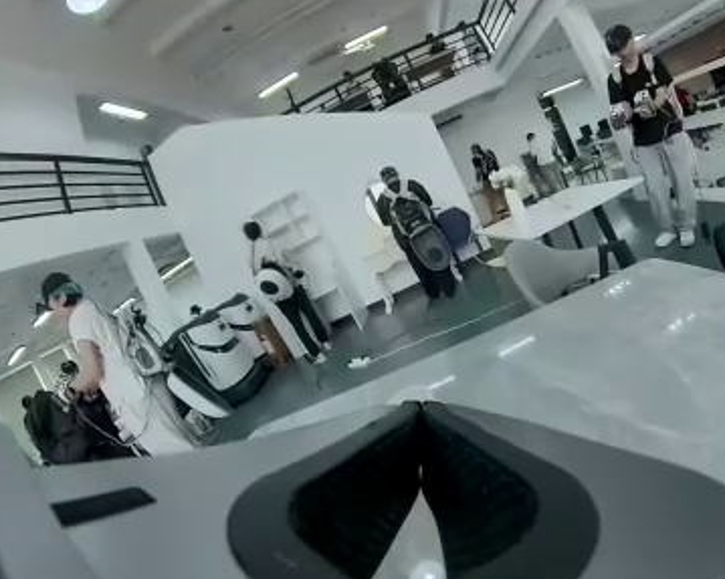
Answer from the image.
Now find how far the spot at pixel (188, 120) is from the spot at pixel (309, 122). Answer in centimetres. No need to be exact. 412 centimetres.
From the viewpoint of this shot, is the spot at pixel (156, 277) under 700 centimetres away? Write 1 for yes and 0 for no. 1
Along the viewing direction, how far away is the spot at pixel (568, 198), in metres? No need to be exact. 1.31 metres.
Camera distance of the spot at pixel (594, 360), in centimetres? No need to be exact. 41 centimetres.
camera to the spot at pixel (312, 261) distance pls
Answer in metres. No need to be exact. 4.06 metres.
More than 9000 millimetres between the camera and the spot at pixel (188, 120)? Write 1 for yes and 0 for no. 0
